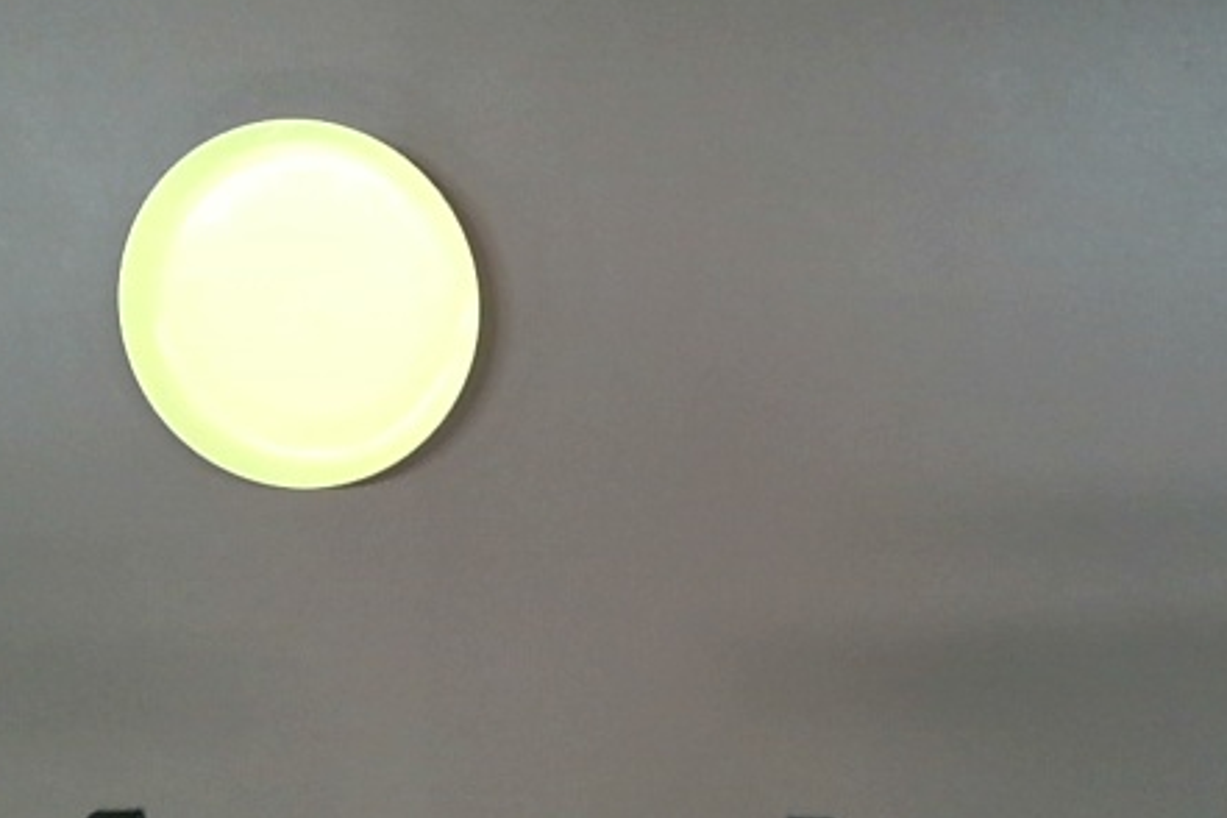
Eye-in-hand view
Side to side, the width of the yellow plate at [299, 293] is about 0.183 m.
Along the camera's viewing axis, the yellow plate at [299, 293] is 0.556 m out.
